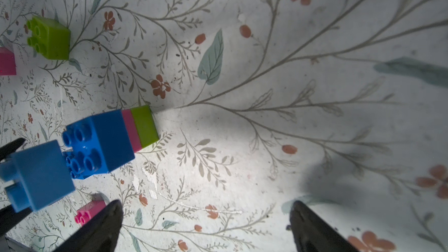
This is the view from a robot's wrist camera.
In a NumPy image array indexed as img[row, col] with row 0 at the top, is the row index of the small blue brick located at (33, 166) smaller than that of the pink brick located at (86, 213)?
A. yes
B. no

A

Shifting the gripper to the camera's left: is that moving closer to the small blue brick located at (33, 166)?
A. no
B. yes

B

